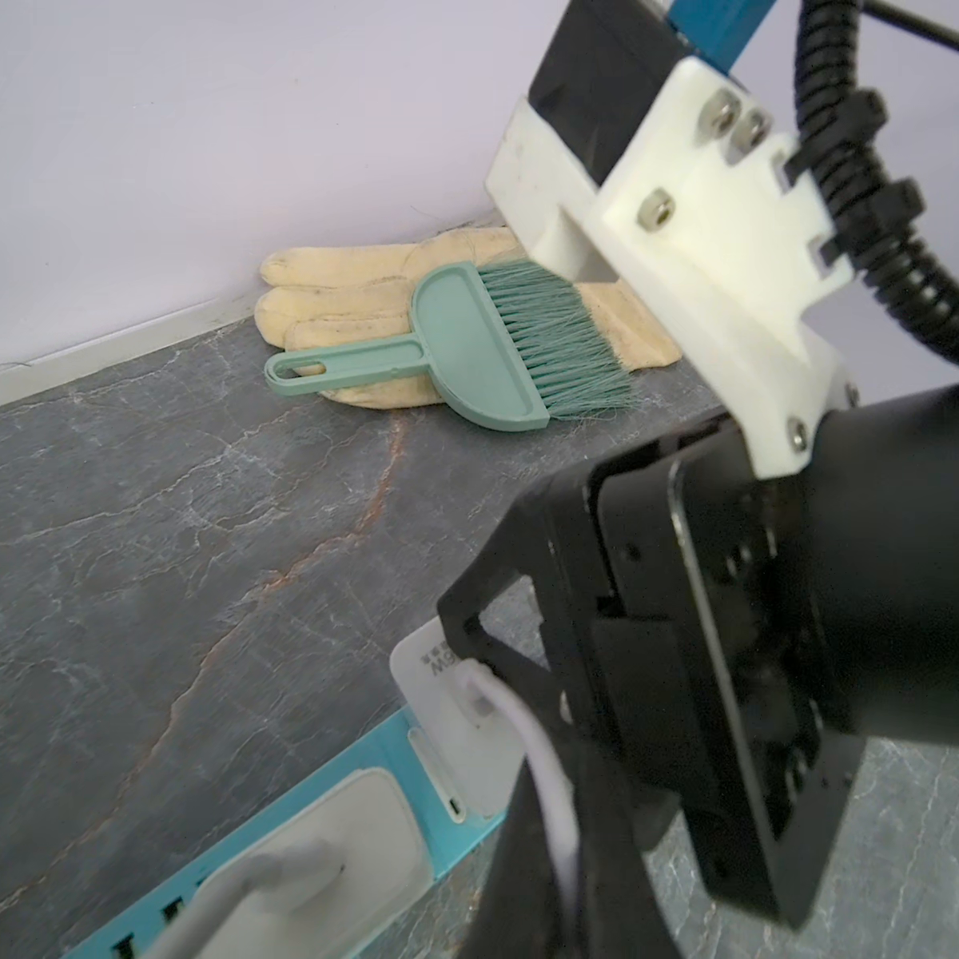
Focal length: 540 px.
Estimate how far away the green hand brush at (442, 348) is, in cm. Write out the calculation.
True size ~ 19.8 cm
Opposite edges: (274, 355), (607, 342)
Size in pixels = sqrt((607 - 274)**2 + (355 - 342)**2) = 333 px
Depth = focal length * true size / size in pixels = 540 * 19.8 / 333 = 32.1 cm
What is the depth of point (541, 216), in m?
0.10
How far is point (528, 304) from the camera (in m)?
0.35
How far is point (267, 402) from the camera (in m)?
0.29
